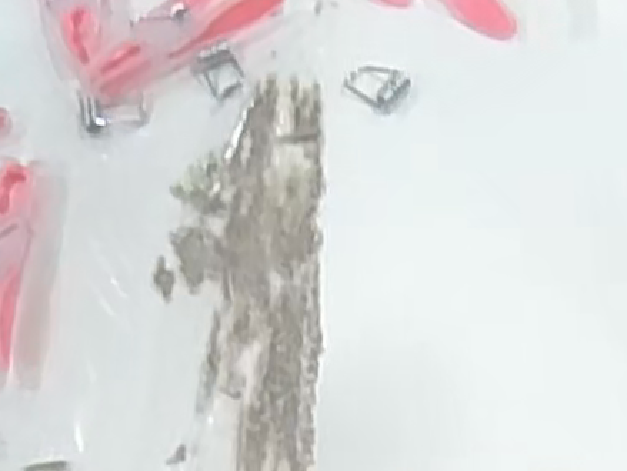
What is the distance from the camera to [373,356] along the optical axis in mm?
333

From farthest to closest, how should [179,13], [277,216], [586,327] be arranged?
[179,13] > [277,216] > [586,327]

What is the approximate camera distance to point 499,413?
1.033ft

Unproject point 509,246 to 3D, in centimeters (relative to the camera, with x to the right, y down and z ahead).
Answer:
(6.4, 0.4, 34.7)

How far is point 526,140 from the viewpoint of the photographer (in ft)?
1.214

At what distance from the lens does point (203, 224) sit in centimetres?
37.0

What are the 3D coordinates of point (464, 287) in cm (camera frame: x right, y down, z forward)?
(4.8, 1.7, 34.1)

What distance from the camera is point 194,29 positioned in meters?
0.410

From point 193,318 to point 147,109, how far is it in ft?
0.298

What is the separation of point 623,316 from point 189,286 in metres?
0.139

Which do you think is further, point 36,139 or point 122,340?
point 36,139

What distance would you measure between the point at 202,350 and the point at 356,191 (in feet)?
0.246

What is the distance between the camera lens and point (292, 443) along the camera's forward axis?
324 mm

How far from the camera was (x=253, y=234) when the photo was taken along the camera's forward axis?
364mm

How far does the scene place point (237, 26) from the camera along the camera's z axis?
1.350 feet

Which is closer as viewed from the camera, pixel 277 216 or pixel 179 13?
pixel 277 216

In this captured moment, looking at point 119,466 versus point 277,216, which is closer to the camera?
point 119,466

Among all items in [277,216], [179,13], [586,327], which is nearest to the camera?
[586,327]

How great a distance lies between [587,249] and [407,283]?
0.194ft

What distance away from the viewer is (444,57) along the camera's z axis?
39.3cm

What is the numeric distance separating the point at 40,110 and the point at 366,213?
12.9cm

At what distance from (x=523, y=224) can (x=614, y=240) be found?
0.030 meters

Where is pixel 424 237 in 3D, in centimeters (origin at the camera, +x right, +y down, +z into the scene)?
(3.7, 0.1, 35.4)
